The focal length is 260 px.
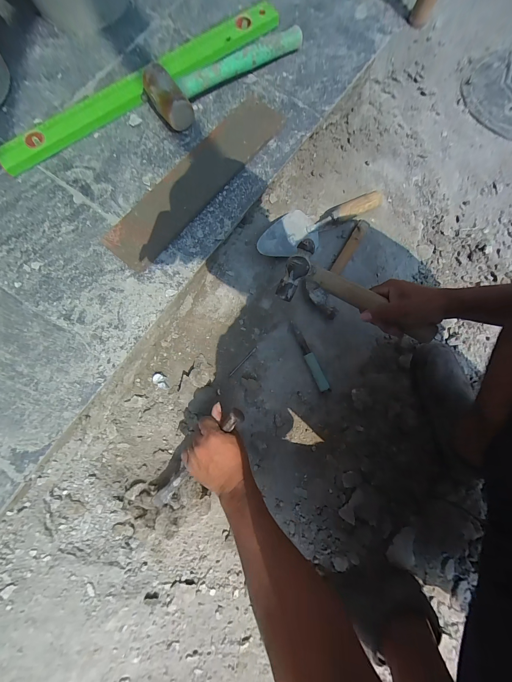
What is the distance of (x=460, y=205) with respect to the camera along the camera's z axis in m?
0.691

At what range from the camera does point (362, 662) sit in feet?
0.734

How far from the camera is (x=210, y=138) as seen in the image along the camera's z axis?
488mm

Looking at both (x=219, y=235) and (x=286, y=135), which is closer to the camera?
(x=219, y=235)

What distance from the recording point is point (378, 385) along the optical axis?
54.5 cm

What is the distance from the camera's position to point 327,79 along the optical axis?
1.705ft

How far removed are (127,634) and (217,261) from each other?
0.665 meters

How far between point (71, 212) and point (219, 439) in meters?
0.472

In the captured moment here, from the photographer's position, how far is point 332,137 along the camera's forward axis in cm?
62.2

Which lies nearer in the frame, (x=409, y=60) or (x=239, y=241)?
(x=239, y=241)

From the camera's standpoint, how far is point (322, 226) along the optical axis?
575 mm

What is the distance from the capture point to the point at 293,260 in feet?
1.316

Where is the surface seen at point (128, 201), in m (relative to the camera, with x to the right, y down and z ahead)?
(-0.230, -0.252, 0.474)

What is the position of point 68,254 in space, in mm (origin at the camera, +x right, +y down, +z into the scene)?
(-323, -150, 452)

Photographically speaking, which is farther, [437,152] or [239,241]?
[437,152]

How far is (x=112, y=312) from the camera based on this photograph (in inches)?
17.10

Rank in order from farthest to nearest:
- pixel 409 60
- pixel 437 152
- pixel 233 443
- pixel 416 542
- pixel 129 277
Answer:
pixel 409 60
pixel 437 152
pixel 416 542
pixel 129 277
pixel 233 443

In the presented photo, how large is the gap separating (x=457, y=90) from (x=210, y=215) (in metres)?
0.880

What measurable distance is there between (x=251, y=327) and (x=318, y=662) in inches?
17.38

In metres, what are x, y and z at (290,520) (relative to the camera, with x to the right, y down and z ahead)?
(0.064, 0.330, 0.481)

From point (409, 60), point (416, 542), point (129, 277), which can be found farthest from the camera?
point (409, 60)

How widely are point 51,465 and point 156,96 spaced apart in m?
0.656

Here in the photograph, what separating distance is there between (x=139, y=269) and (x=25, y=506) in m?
0.418
